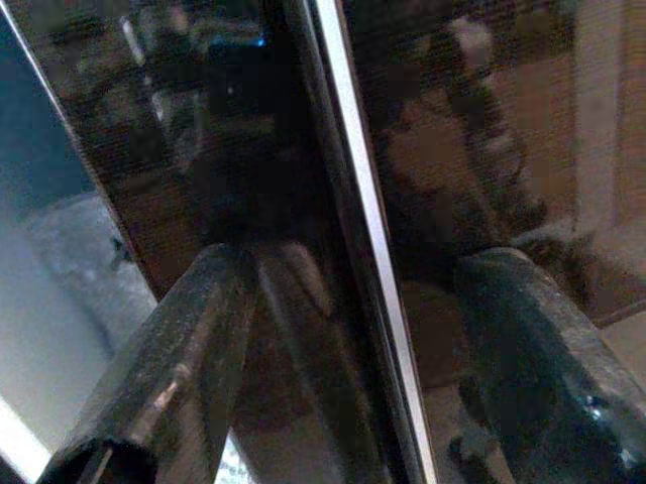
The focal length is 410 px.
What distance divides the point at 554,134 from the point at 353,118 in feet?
0.147

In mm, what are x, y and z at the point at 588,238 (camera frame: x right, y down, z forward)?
(65, -1, 101)

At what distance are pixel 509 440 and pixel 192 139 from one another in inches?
3.26

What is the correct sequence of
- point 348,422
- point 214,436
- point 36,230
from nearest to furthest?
point 214,436 < point 348,422 < point 36,230

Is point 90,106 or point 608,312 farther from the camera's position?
point 608,312

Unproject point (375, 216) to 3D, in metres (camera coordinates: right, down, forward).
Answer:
(0.011, -0.005, 0.091)

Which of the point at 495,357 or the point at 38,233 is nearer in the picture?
the point at 495,357

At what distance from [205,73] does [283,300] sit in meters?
0.055

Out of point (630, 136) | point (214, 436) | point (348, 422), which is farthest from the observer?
point (348, 422)

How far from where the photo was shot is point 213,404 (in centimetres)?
6.6

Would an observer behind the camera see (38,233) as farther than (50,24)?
Yes

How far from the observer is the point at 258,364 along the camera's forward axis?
11.2 centimetres

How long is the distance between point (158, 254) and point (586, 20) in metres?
0.101

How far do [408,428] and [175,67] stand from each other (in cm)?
11.3

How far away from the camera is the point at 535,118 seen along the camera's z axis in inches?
3.42

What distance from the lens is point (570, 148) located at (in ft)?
0.298

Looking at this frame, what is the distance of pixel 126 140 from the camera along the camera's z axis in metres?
0.082

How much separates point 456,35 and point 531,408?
0.220 ft

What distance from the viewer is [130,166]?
0.276 feet

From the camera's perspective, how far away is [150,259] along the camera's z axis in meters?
0.093

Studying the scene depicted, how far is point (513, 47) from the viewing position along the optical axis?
0.263 feet

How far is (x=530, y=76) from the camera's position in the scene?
83 mm

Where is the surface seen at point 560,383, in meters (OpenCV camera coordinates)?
(0.033, 0.020, 0.058)
